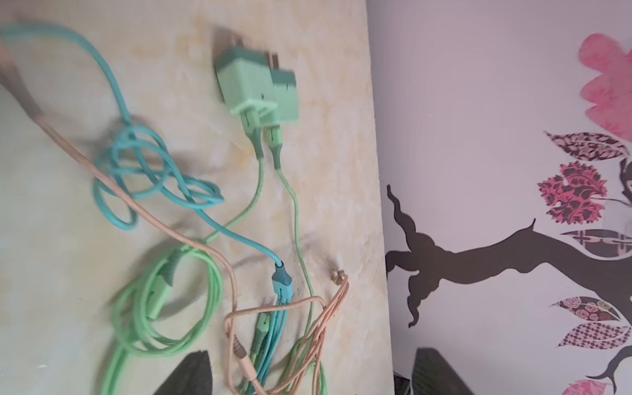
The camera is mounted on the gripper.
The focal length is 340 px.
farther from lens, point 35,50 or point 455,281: Point 455,281.
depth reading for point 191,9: 0.248 m.
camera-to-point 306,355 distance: 0.345 m.
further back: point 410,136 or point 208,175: Point 410,136.
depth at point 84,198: 0.187 m.
